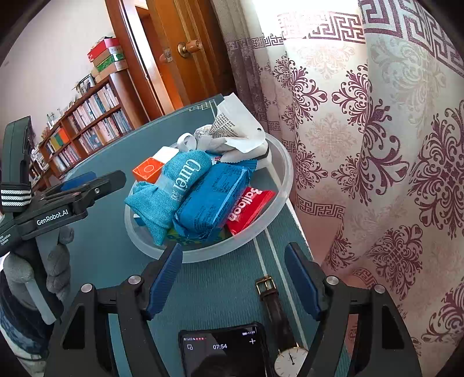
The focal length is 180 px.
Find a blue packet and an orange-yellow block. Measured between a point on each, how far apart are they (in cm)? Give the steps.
Blue packet: at (211, 200), depth: about 15.6 cm
Orange-yellow block: at (148, 172), depth: about 19.0 cm
Offset across the image: about 8.6 cm
Depth offset = 19.0 - 15.6 = 3.4 cm
Distance = sqrt(offset across the image^2 + depth offset^2) = sqrt(8.6^2 + 3.4^2) = 9.2 cm
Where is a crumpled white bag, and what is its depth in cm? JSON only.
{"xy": [232, 128], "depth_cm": 20.3}
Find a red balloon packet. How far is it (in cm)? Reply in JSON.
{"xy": [249, 209], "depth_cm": 17.4}
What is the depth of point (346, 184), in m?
0.321
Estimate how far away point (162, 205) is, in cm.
15.7
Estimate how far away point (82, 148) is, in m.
1.292
